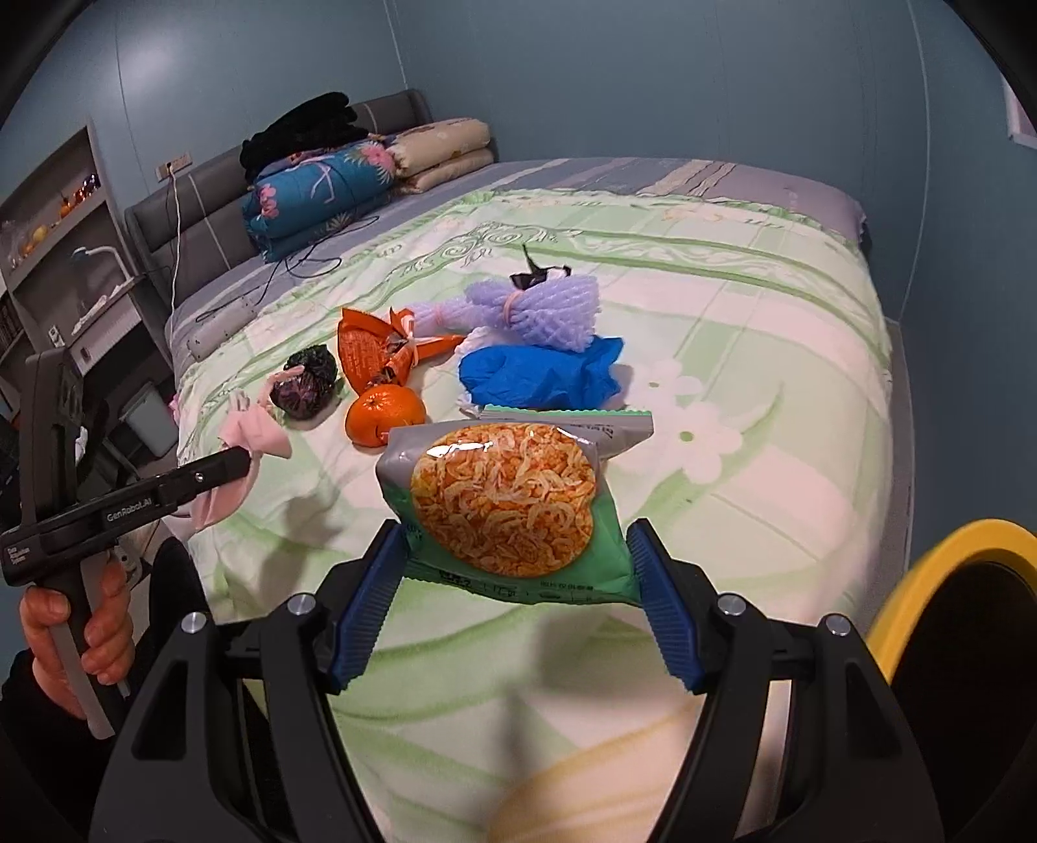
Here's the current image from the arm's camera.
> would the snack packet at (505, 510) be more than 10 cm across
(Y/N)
N.
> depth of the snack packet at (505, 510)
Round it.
It's roughly 0.09 m from the lens.
